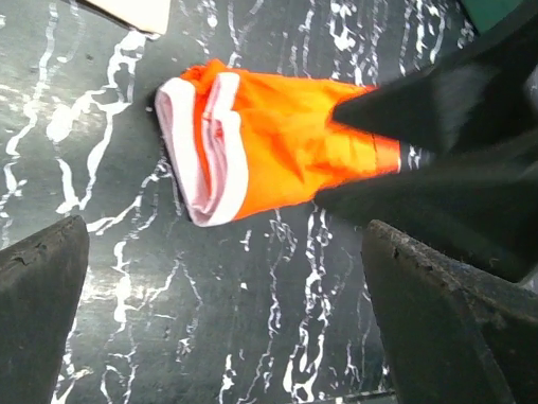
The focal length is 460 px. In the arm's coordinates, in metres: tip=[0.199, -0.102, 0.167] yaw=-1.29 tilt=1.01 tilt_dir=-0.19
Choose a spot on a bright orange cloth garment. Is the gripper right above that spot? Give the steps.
Bright orange cloth garment: pixel (259, 148)
Where the gripper would land: (75, 198)
Gap right in the picture ≈ 0.117 m
Gap up in the picture ≈ 0.032 m
Picture right, in the arm's axes = (cos(yaw), sin(yaw)) = (cos(-1.29), sin(-1.29)) = (0.277, -0.961)
Picture up, in the arm's axes = (-sin(yaw), cos(yaw)) = (0.961, 0.277)
Move = gap right * picture right + gap up * picture up = 0.117 * (0.277, -0.961) + 0.032 * (0.961, 0.277) = (0.063, -0.104) m
Target = tip + move = (0.199, -0.102) + (0.063, -0.104) = (0.262, -0.206) m
Distance to move = sqrt(0.063^2 + (-0.104)^2) = 0.122 m
Lined up (within 0.02 m)? 0.122 >= 0.02, so no
